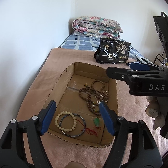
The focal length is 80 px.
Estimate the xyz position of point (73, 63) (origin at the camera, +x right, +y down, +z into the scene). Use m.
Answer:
(-0.039, -0.079, 0.297)

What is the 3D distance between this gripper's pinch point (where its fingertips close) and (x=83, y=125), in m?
0.109

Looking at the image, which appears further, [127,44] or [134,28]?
[134,28]

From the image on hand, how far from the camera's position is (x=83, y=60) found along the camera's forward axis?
44.6cm

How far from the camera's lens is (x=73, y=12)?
37.14 inches

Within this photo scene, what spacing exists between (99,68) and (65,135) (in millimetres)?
256

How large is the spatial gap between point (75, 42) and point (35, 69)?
579 mm

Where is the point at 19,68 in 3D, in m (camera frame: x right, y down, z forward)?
(-0.230, -0.056, 0.213)

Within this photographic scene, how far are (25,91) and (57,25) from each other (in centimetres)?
55.1

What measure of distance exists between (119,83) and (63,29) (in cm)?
74.3

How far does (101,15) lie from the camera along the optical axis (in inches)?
41.36

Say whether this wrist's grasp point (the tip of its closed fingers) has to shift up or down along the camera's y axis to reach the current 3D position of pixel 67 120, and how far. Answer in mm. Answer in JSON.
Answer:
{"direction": "down", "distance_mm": 72}

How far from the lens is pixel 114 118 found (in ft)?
0.257

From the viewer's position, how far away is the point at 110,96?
0.854 feet

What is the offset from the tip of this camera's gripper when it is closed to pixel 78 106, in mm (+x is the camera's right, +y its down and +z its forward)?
(-5, 39, 111)

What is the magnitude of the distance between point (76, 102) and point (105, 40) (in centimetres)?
34.4

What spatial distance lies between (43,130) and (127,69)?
12.6 centimetres

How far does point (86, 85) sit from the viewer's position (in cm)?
29.5

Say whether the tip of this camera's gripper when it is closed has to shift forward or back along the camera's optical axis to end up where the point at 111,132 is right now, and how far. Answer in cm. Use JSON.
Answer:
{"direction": "back", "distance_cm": 6.3}

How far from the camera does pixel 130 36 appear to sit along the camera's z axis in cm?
129.4

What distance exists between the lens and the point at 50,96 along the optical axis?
0.626ft

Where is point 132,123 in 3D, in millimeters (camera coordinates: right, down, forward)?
(56, 45, 70)

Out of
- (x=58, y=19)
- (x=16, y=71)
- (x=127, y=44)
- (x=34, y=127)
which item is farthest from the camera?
(x=58, y=19)

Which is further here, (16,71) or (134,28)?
(134,28)

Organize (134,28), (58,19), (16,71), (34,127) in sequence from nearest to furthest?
(34,127) → (16,71) → (58,19) → (134,28)

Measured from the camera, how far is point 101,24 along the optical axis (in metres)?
0.844

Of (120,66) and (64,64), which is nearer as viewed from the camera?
(64,64)
